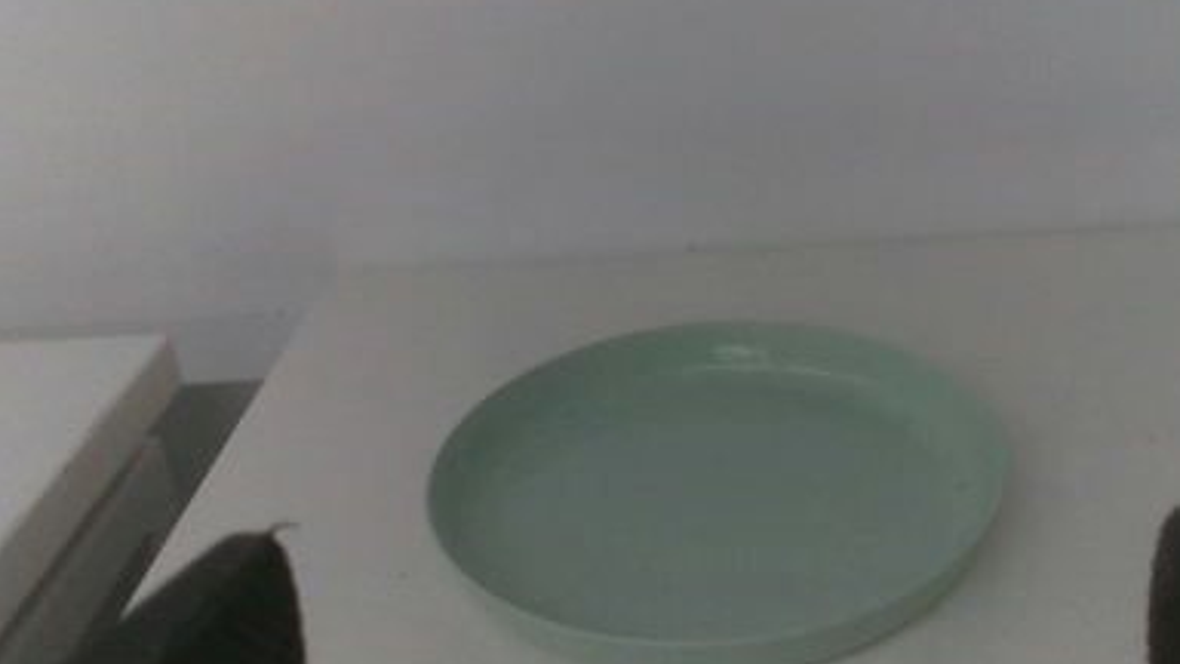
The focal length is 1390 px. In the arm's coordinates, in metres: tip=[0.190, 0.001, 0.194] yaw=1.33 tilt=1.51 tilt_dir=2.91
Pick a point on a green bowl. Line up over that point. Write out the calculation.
Green bowl: pixel (720, 490)
Going straight down, the gripper lands: below the picture
Error right in the picture ~ -0.004 m
Error up in the picture ~ 0.287 m
Picture right, in the arm's axes = (cos(yaw), sin(yaw)) = (cos(1.33), sin(1.33)) = (0.238, 0.971)
Picture up, in the arm's axes = (-sin(yaw), cos(yaw)) = (-0.971, 0.238)
Move = error right * picture right + error up * picture up = -0.004 * (0.238, 0.971) + 0.287 * (-0.971, 0.238) = (-0.280, 0.064) m
New position = tip + move = (0.190, 0.001) + (-0.280, 0.064) = (-0.090, 0.065) m
Distance to move = sqrt((-0.280)**2 + 0.064**2) = 0.287 m
Lined up before moving (within 0.02 m)? 0.287 >= 0.02, so no
